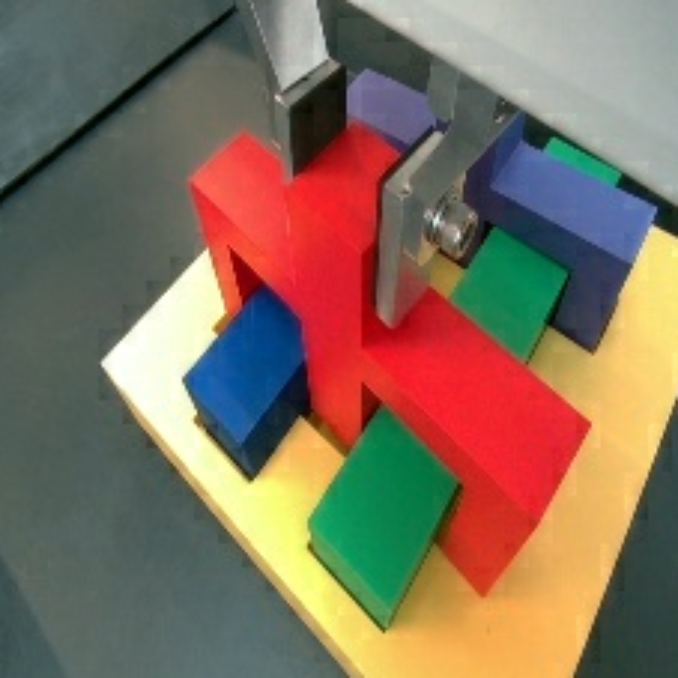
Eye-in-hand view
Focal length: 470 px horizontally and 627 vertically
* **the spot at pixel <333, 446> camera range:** 0.22 m
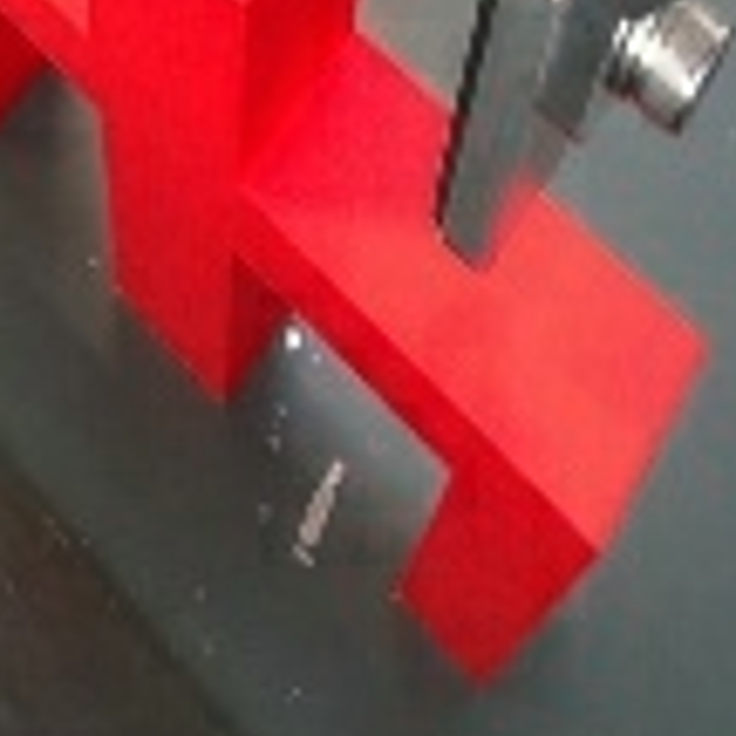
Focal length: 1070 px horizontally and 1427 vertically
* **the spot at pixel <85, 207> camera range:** 0.23 m
